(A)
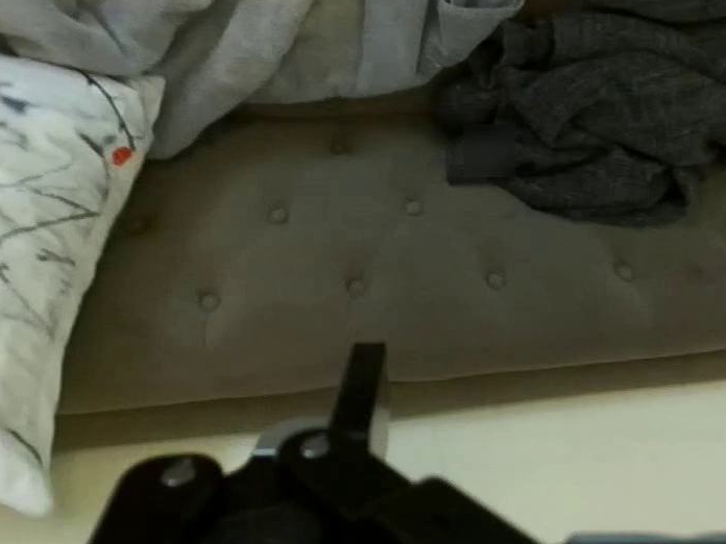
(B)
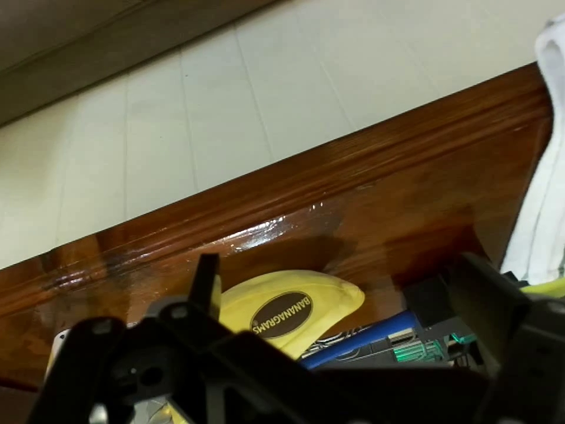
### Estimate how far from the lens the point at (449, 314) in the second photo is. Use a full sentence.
The range from the camera to the point at (449, 314) in the second photo is 39.2 centimetres.

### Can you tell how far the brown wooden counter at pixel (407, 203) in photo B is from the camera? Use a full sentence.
As far as I can tell, the brown wooden counter at pixel (407, 203) in photo B is 32.2 centimetres from the camera.

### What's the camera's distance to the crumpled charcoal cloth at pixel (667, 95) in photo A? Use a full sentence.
The crumpled charcoal cloth at pixel (667, 95) in photo A appears at a camera distance of 84.9 centimetres.

